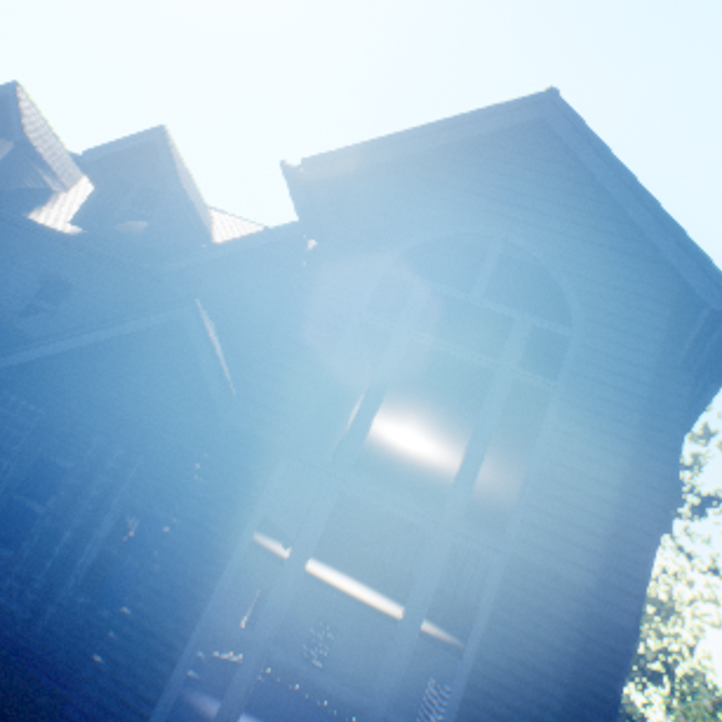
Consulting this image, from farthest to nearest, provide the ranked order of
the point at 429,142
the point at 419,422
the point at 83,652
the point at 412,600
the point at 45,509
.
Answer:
the point at 419,422, the point at 45,509, the point at 83,652, the point at 429,142, the point at 412,600

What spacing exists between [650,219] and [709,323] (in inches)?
49.9

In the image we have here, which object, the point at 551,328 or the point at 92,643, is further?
the point at 92,643

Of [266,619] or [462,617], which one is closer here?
[266,619]

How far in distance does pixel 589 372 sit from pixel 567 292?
0.98 m

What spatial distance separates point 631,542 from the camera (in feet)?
29.1

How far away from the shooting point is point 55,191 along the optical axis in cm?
2060

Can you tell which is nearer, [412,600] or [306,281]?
[412,600]

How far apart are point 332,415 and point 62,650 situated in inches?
212

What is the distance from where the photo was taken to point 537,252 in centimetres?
901

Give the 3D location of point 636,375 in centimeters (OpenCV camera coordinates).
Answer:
(295, 8, 834)

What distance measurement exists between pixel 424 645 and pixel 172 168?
1486 cm

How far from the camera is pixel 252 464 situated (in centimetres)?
850

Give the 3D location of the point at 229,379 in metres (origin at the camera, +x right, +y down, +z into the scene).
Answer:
(-2.12, 0.21, 12.36)

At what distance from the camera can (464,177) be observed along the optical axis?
31.4 ft

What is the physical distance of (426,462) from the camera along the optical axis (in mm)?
20247

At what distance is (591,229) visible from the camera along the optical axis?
9.05 metres

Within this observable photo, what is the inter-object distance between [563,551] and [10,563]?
865 cm

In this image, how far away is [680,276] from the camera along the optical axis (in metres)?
8.15

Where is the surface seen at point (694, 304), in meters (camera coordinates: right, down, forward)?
(3.76, -0.70, 8.61)

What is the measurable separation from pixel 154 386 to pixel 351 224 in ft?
17.6

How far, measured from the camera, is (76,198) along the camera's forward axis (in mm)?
20461

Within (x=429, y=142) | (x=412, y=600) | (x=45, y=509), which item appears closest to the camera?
(x=412, y=600)
